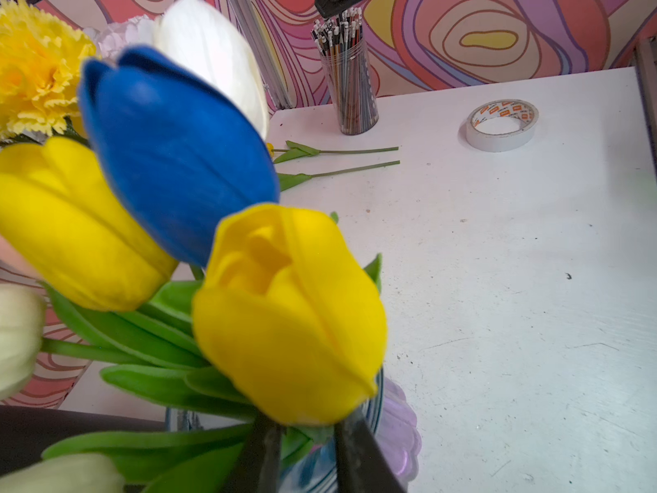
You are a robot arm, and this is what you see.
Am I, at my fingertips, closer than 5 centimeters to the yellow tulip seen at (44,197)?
no
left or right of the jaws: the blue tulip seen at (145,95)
left
